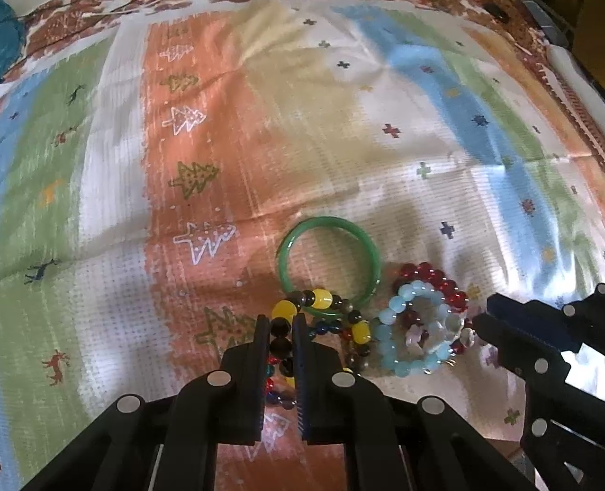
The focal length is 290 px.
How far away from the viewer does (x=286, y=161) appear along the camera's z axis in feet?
0.757

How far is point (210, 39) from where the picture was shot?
298 mm

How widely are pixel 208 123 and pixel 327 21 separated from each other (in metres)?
0.279

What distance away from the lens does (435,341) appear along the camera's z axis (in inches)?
7.00

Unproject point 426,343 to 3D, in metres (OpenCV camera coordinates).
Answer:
(0.087, 0.067, 0.181)

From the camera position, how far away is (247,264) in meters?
0.195

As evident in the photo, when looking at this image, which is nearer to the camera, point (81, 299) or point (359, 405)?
point (359, 405)

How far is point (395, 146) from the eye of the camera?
9.93 inches

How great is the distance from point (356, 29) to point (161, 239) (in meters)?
0.408

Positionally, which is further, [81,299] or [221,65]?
[221,65]

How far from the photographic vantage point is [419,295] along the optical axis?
0.199 meters

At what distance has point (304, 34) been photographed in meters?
0.318

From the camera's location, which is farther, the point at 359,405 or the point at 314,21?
the point at 314,21

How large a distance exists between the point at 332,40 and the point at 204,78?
18.4 centimetres

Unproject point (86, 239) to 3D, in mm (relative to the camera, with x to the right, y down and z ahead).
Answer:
(-169, -6, 183)

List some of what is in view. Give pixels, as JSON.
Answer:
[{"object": "green bangle", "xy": [329, 264]}, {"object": "pale blue bead bracelet", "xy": [403, 335]}, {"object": "dark red bead bracelet", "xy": [441, 283]}]

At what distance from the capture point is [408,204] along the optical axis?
0.230m

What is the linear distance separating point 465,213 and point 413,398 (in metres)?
0.163
